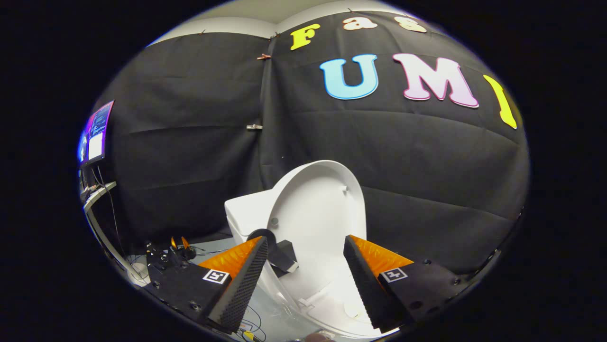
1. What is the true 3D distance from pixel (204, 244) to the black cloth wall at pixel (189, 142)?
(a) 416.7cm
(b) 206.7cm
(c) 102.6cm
c
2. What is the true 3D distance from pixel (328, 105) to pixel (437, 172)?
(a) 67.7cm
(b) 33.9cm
a
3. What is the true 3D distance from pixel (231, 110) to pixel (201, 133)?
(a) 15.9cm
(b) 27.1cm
b
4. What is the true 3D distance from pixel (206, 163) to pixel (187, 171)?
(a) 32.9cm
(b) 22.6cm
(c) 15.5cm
c
